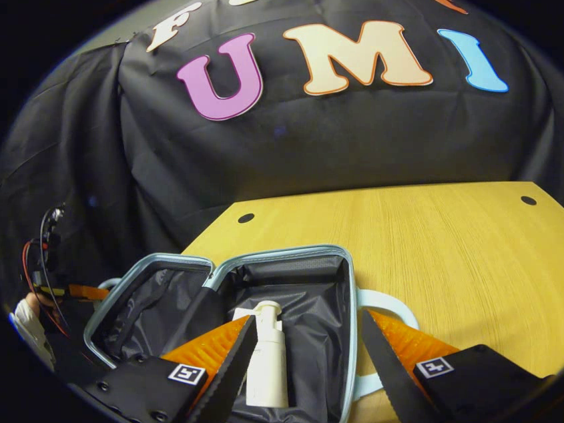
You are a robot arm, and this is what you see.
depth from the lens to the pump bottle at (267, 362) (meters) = 0.20
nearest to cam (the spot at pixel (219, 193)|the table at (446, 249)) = table at (446, 249)
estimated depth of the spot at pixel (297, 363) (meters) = 0.22
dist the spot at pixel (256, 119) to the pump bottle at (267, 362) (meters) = 0.66
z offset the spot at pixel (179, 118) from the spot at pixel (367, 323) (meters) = 0.52
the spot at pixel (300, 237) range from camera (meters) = 0.50
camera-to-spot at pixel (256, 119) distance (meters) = 0.59
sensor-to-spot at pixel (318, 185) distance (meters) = 0.67
